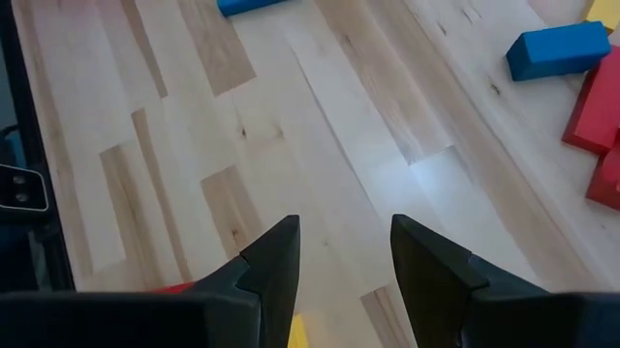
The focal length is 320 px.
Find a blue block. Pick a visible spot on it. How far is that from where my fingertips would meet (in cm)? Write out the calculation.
Where the fingertips would meet: at (345, 229), depth ≈ 10.9 cm
Blue block: at (556, 51), depth ≈ 24.8 cm
Forward = object depth − fingertip depth = 24.8 − 10.9 = 13.9 cm
Right of the fingertips ≈ 18.3 cm
Down from the fingertips ≈ -11.9 cm
Total distance = √(forward² + right² + down²) = √(13.9² + 18.3² + (-11.9)²) = 25.9 cm
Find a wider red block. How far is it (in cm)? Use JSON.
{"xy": [591, 133], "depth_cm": 24.4}
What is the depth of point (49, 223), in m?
0.295
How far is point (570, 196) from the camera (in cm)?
24.8
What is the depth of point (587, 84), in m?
0.260
